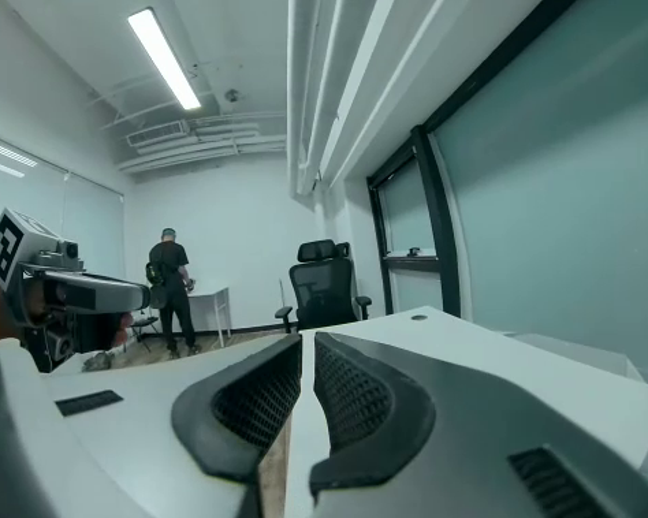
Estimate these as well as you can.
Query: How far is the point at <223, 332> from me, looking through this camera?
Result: Depth: 2968 millimetres.
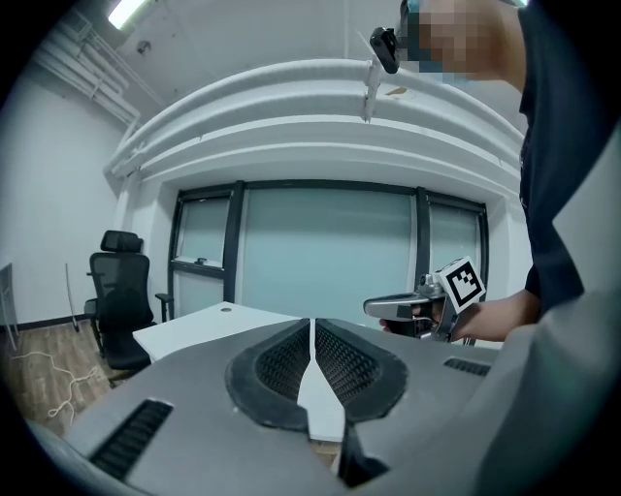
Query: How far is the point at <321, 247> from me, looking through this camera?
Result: Depth: 1274 millimetres.
